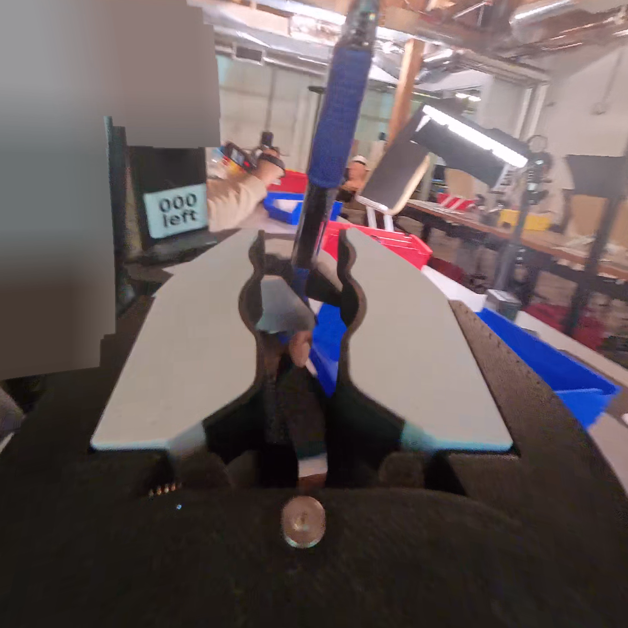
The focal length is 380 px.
<question>Are the camera and the surface at (308, 434) separated by more than 7 in? True or false?</question>
<answer>true</answer>
<question>Does the camera see the surface at (77, 523) from a shorter distance than the surface at (543, 358)? True or false?</question>
<answer>true</answer>
<question>Compared with the surface at (134, 424), is the surface at (590, 308) farther from the camera? True or false?</question>
<answer>true</answer>
<question>Could you estimate how far the surface at (72, 490) is from the camera? Measure in inches. Reply in plain English.</question>
<answer>Depth: 2.4 in.</answer>
<question>The surface at (243, 407): more than 5 in from the lens or not? True or false?</question>
<answer>false</answer>
<question>Distance between the surface at (543, 358) and the surface at (243, 407) please
Measure in inches. Reply in plain English.</question>
<answer>21.9 in</answer>
<question>Let me check the distance from the surface at (134, 424) to the surface at (590, 308). Measure in inches. Reply in plain English.</question>
<answer>Around 132.4 in, point to point.</answer>
